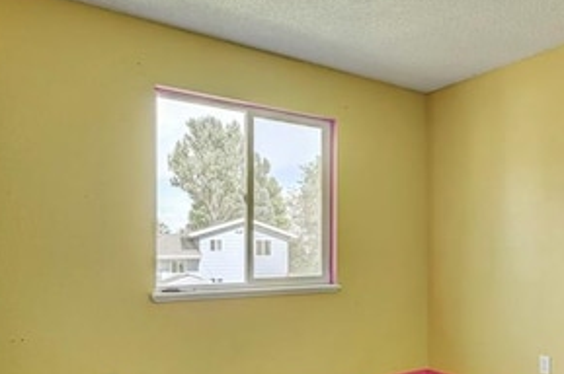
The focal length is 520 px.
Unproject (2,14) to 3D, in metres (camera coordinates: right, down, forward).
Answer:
(-1.27, -0.80, 3.05)

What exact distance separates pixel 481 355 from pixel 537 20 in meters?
2.29

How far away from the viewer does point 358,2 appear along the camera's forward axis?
2.85 m

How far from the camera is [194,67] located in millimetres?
3436

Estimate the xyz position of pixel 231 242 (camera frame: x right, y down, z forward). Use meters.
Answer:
(-0.28, 0.38, 3.52)

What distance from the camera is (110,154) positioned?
125 inches

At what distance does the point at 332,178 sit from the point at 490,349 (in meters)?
1.70

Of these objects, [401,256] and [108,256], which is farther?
[401,256]

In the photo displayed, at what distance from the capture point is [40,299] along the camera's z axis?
9.70 ft

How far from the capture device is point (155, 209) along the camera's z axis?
3230mm

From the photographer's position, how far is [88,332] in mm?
3026

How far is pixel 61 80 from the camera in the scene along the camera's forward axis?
10.3 ft

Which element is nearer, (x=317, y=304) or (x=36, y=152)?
(x=36, y=152)

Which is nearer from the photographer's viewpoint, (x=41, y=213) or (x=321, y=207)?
(x=41, y=213)

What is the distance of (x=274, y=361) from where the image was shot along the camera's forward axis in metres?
3.45

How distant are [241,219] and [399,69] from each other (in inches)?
60.6

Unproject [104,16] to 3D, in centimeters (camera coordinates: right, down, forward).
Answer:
(-89, -89, 326)

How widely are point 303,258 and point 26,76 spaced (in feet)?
6.12

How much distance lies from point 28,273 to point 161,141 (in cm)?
98

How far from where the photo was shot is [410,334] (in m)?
3.97

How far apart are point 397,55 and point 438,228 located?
1.41 metres
